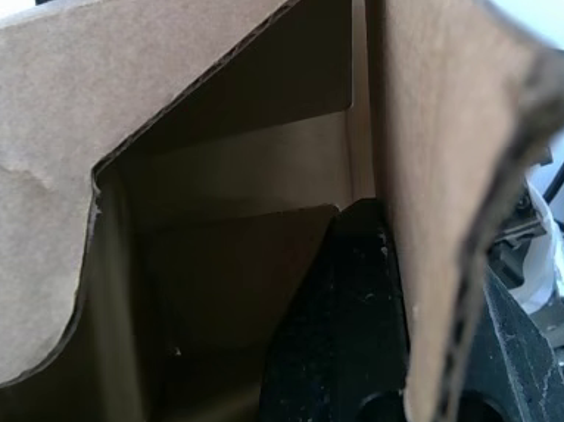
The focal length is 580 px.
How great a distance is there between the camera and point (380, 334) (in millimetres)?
69

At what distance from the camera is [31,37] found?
0.204 feet

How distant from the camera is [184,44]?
61mm

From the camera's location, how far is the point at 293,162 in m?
0.138

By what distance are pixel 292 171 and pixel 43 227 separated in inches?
3.29

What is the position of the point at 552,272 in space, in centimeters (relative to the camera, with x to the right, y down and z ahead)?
(13.9, 3.2, 29.0)

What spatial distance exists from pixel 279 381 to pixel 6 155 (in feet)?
0.123

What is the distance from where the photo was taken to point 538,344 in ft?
0.228

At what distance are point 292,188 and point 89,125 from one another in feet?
0.278

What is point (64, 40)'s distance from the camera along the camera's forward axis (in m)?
0.062

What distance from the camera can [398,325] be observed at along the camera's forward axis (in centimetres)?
6.9

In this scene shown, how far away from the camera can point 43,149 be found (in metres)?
0.062

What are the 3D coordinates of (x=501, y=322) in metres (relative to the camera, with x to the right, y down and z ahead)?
(0.027, 0.014, 0.070)

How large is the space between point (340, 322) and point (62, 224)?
0.107 feet

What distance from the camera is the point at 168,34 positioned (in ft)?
0.199

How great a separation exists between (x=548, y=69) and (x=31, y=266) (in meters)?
0.055

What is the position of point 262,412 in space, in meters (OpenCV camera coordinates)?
(-0.002, 0.021, 0.063)
